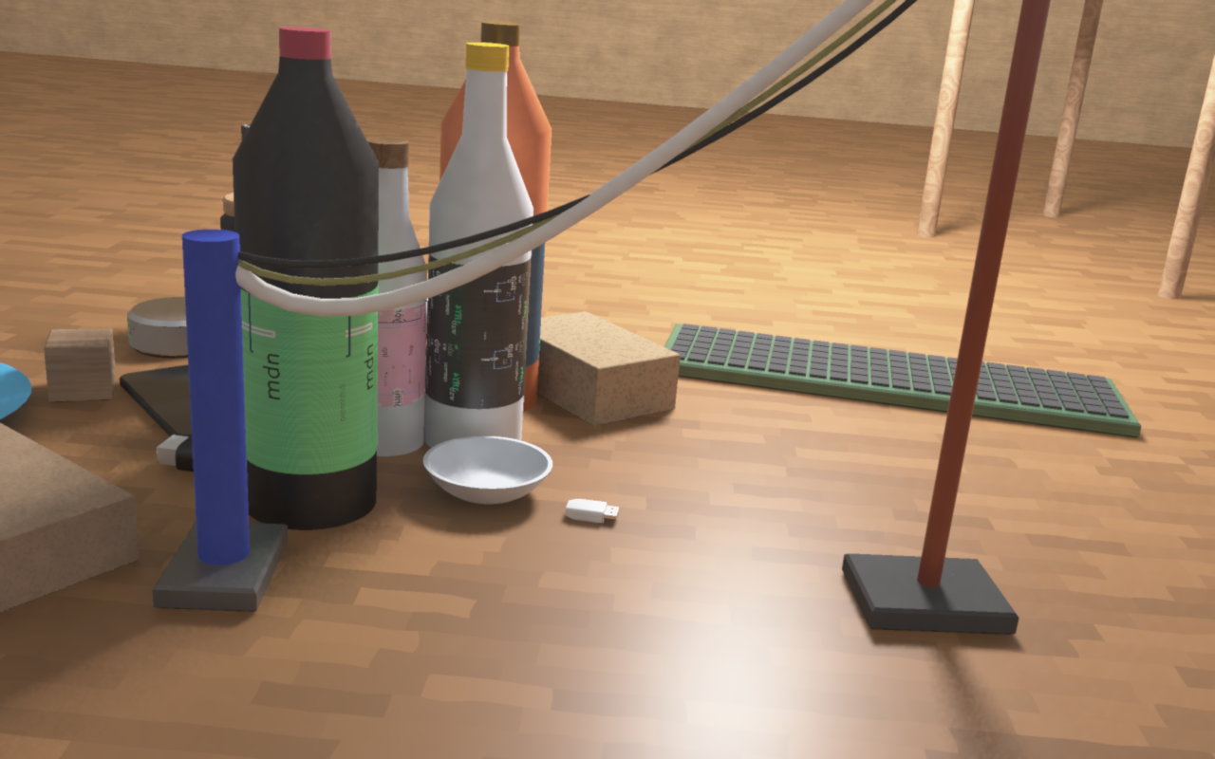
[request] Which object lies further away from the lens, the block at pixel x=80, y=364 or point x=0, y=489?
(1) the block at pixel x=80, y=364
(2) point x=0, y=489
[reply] (1) the block at pixel x=80, y=364
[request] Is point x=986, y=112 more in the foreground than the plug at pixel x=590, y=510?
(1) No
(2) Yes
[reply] (1) No
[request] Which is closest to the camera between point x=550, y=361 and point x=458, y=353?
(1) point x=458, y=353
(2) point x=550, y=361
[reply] (1) point x=458, y=353
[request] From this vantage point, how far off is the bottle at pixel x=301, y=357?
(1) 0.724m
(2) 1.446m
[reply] (1) 0.724m
